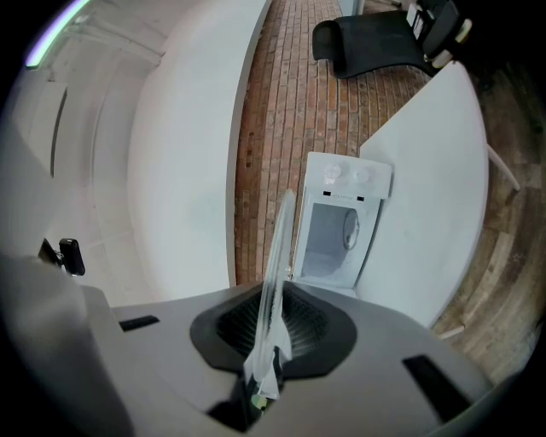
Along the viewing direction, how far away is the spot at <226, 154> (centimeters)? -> 61.9
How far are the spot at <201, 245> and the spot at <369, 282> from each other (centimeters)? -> 92.6
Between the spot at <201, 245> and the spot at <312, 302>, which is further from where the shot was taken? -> spot at <201, 245>
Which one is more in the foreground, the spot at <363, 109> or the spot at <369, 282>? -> spot at <369, 282>
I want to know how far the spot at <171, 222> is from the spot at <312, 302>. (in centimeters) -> 113.6
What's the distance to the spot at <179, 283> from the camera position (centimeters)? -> 103.3
